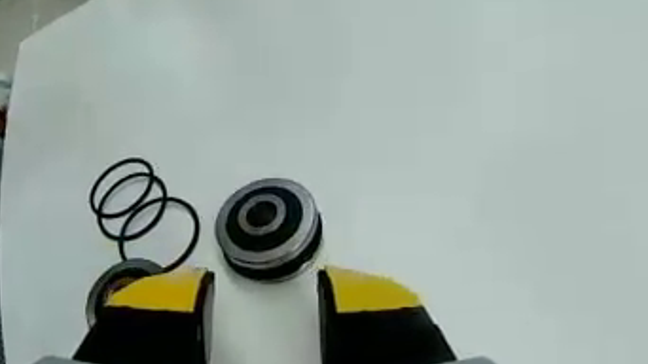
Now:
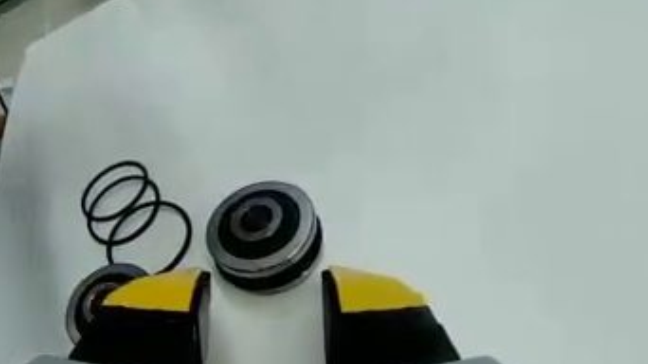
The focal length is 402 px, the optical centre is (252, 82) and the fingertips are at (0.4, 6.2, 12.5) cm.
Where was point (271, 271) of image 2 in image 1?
[276, 263]
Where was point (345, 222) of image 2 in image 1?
[344, 216]
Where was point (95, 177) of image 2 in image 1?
[102, 174]
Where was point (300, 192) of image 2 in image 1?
[302, 188]
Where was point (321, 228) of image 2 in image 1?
[321, 223]
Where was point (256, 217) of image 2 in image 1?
[262, 212]
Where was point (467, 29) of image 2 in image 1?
[458, 26]
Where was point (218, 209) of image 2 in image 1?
[225, 205]
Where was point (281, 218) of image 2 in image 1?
[285, 214]
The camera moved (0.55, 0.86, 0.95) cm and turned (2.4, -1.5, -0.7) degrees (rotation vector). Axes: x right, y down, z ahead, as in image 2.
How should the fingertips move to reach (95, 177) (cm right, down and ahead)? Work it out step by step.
Same point in image 1: (102, 174)
Lens distortion: noticeable, but triangulation still works here
With the camera's turn undone = (102, 174) rotated by (-2.4, 1.5, 0.7) degrees = (111, 189)
Parallax in x = 111 - 95 = 16 px
Pixels from centre = 111 - 252 = -141 px
Depth = (focal length * move right - pixels from centre * move ahead) / parallax = (402 * 0.55 - (-141) * 0.95) / 16 = (221.1 - (-133.95)) / 16 = 355.05 / 16 = 22.2 cm
Right of the camera ≈ -9.4 cm
Down from the camera ≈ 5.7 cm
Offset = (right, down, depth) - fingertips = (-9.4, 5.7, 22.2) - (0.4, 6.2, 12.5) = (-9.8, -0.5, 9.7) cm
If I closed now, would that point be between the fingertips? no
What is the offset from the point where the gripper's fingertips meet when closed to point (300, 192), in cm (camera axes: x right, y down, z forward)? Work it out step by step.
Same point in image 1: (302, 188)
Lens distortion: small
With the camera's turn undone = (302, 188) rotated by (-2.4, 1.5, 0.7) degrees = (312, 207)
Parallax in y = 207 - 192 = 15 px
Pixels from centre = 207 - 82 = 125 px
Depth = (focal length * move down - pixels from centre * move ahead) / parallax = (402 * 0.86 - 125 * 0.95) / 15 = (345.72 - 118.75) / 15 = 226.97 / 15 = 15.1 cm
Right of the camera ≈ 1.9 cm
Down from the camera ≈ 4.3 cm
Offset = (right, down, depth) - fingertips = (1.9, 4.3, 15.1) - (0.4, 6.2, 12.5) = (1.5, -1.9, 2.6) cm
If I closed now, would that point be between the fingertips? no
